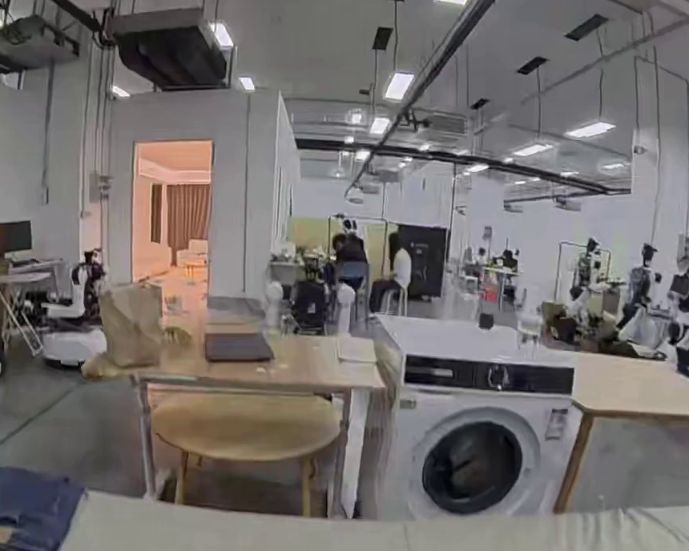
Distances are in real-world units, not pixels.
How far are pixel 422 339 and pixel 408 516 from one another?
587 mm

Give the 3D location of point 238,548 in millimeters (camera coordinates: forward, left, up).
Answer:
(737, 194, -515)

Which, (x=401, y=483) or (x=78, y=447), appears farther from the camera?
(x=78, y=447)

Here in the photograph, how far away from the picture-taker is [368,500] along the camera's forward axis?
147.0 centimetres

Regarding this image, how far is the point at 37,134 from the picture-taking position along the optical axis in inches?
193.14

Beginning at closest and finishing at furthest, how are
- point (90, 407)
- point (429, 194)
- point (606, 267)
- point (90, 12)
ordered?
point (90, 407) < point (90, 12) < point (606, 267) < point (429, 194)

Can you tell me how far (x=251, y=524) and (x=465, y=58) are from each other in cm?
935.4

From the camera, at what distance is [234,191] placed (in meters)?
5.995

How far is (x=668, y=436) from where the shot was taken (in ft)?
9.852

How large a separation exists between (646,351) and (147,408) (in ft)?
16.426

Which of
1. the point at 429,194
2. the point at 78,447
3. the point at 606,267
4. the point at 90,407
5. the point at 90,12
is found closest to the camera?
the point at 78,447

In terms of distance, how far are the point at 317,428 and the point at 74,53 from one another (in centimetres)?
565.7

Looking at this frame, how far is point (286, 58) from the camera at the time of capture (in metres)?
8.119

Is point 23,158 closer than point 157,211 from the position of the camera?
Yes

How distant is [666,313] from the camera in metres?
4.088

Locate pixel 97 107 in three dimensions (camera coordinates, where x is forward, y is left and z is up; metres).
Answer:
(5.326, 3.146, 2.406)

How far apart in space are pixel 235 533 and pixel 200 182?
6.255 metres

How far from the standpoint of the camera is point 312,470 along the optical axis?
1512mm

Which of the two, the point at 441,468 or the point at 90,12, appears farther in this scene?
the point at 90,12

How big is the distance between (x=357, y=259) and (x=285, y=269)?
3.323 feet

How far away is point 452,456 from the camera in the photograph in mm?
1359

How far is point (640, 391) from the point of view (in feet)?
4.953

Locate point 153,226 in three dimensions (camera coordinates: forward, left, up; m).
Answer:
(6.405, 2.788, 0.818)
